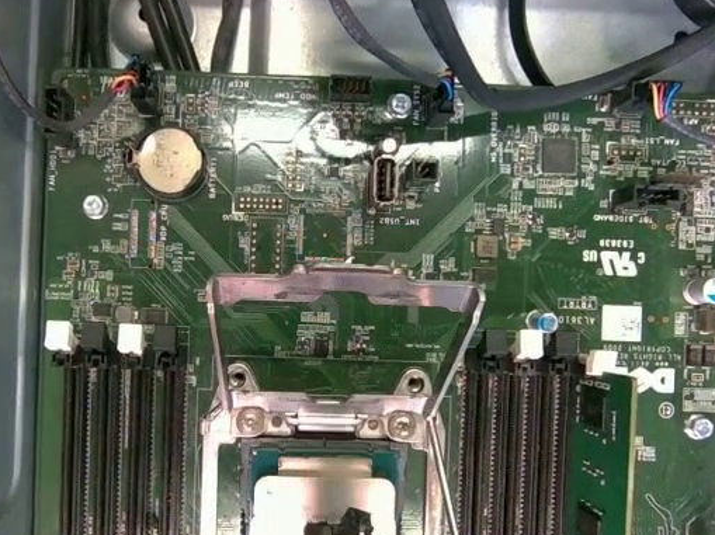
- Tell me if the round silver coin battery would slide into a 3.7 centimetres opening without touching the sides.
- Yep
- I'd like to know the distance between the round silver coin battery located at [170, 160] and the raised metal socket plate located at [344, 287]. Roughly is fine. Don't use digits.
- Seven centimetres
